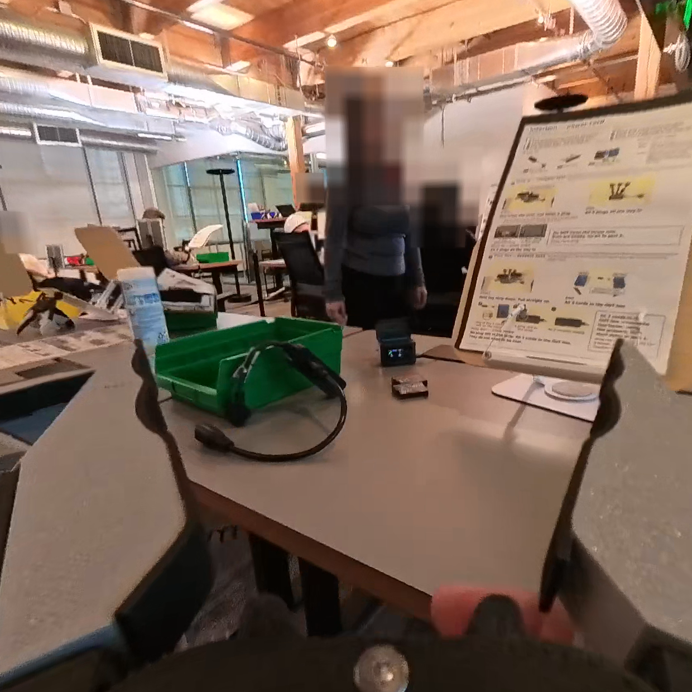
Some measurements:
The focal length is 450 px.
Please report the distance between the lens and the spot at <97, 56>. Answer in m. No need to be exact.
4.4
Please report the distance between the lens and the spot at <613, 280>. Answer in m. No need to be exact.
0.6
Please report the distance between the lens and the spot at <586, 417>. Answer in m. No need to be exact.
0.6
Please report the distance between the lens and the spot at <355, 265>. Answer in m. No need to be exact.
2.0
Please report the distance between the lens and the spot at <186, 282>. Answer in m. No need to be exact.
1.7
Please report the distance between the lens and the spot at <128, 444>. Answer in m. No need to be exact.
0.1
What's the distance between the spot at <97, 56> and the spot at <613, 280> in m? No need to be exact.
5.2
